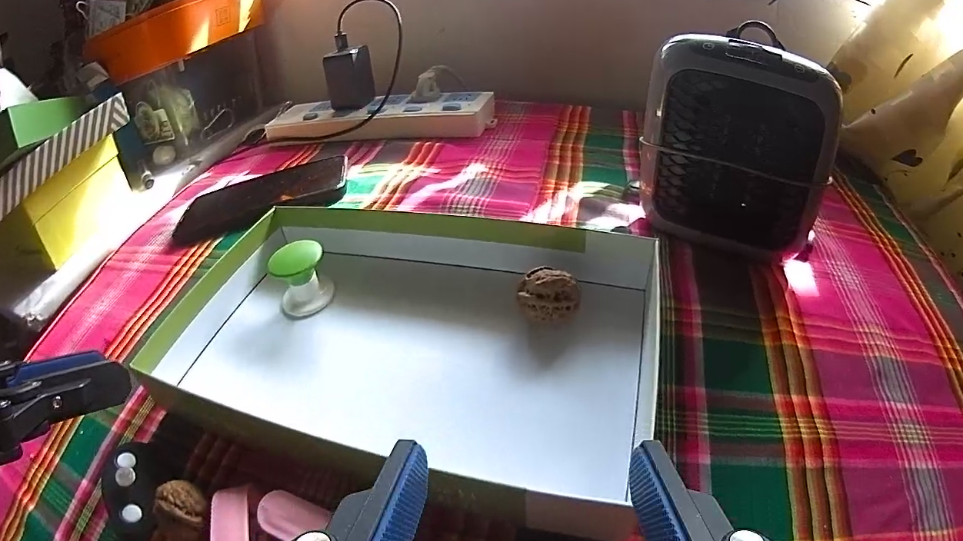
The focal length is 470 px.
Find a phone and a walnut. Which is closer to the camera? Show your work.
Phone: at (263, 196), depth ≈ 33.9 cm
Walnut: at (548, 293), depth ≈ 22.4 cm
Compare the depths: 22.4 < 33.9
Answer: walnut
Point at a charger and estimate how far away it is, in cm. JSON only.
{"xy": [350, 77], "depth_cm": 41.8}
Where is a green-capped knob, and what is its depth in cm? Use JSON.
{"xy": [298, 275], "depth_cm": 23.2}
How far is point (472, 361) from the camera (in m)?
0.225
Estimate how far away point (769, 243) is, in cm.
25.8
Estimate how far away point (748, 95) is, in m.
0.213
